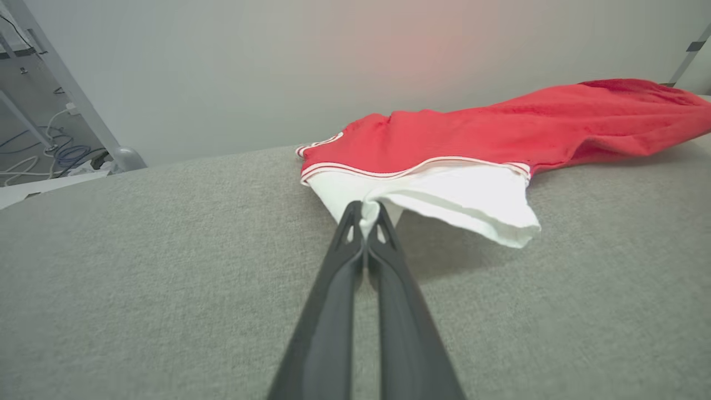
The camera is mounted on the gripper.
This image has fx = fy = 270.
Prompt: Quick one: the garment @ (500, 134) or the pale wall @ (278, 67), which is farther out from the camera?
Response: The pale wall

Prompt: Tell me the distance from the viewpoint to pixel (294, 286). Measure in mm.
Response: Approx. 166 mm

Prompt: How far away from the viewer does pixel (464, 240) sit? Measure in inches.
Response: Approx. 7.3 in

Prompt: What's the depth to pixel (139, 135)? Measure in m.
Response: Approx. 0.500 m

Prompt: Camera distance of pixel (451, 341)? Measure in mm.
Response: Approx. 141 mm

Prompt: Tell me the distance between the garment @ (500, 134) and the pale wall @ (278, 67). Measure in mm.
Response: Approx. 365 mm

